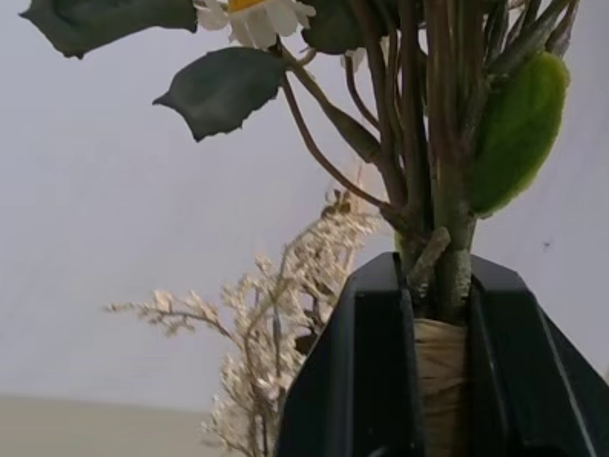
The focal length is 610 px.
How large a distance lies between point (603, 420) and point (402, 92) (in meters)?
0.051

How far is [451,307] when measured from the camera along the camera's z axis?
0.282 ft

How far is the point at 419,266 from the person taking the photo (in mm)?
86

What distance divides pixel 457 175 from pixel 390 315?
0.022 metres

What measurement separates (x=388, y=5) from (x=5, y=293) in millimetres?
663

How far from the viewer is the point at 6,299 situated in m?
0.664

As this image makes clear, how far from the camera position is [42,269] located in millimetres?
680

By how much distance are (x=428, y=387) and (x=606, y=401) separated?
0.85 inches

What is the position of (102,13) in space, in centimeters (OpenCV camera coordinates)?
(-3.6, -3.8, 11.1)

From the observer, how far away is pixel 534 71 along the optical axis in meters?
0.082

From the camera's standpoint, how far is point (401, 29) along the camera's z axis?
0.088m

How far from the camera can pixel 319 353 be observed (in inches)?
2.91

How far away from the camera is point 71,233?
69.0 cm

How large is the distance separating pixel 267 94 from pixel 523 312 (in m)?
0.057

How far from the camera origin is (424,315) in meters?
0.088

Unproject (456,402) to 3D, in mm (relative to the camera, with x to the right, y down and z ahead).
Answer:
(19, 22, 76)

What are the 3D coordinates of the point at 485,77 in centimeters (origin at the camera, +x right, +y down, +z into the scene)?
(2.5, -2.1, 8.3)

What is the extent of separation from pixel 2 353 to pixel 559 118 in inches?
28.11
